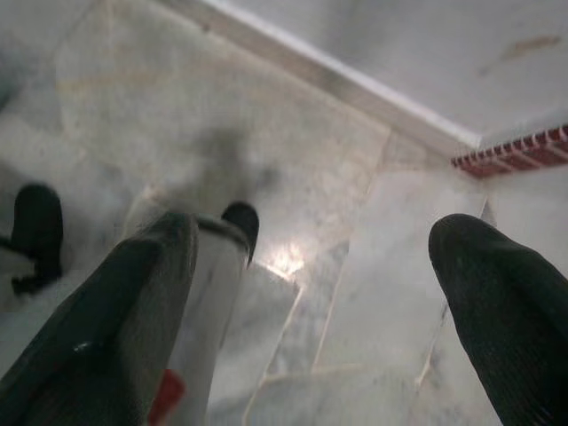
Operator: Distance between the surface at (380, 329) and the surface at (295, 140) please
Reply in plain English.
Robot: Straight-line distance, the surface at (380, 329) to the surface at (295, 140): 0.367 m.
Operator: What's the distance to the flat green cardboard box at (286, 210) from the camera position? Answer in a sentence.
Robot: I can't tell, because I don't see any flat green cardboard box.
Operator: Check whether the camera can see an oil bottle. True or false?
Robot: false
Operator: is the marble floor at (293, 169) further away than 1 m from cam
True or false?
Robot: false
